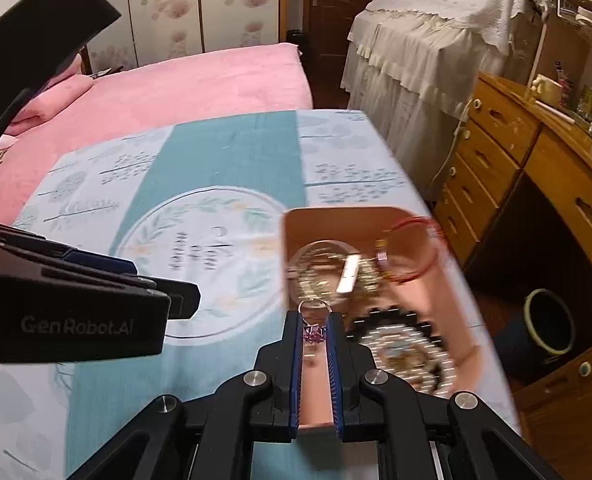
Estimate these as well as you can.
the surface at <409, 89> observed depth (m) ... 1.03
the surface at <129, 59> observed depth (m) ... 2.17
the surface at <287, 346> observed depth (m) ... 0.10
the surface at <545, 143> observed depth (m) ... 0.51
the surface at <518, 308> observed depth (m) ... 0.93
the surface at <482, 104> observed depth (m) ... 0.74
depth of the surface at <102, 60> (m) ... 2.09
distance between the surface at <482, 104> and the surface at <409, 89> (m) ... 0.37
